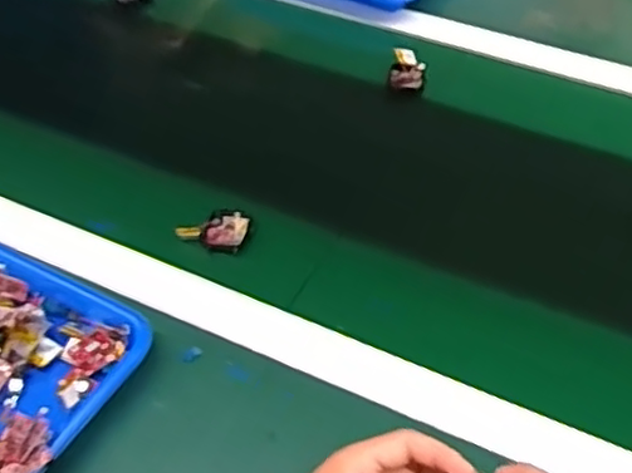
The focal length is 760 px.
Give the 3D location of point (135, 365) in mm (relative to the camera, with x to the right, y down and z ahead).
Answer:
(-124, 91, 533)

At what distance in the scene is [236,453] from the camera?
0.556m

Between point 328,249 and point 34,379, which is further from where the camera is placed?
point 328,249

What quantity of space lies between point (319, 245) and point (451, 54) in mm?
268

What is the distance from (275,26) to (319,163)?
23.7 centimetres

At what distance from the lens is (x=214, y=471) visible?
0.548 meters

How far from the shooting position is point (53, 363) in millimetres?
559

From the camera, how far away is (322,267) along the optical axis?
0.626m

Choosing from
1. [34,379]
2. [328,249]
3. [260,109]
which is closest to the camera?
[34,379]

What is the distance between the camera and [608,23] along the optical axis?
2.943 feet

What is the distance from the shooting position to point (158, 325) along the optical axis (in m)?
0.566

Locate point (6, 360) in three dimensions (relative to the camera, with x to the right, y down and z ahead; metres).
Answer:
(-0.215, 0.088, 0.545)

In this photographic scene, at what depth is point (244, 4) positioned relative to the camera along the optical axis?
48.57 inches

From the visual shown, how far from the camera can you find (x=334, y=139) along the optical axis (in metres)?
1.284

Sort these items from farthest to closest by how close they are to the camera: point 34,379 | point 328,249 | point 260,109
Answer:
1. point 260,109
2. point 328,249
3. point 34,379

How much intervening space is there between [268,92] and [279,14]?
0.415 feet

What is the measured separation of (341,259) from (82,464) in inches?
9.97

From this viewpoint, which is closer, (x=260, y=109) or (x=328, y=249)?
(x=328, y=249)

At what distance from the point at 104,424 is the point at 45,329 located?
9.8 cm

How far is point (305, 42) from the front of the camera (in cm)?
129.0

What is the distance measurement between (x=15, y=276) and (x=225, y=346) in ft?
0.559

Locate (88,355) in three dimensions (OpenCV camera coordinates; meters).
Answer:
(-0.159, 0.085, 0.545)
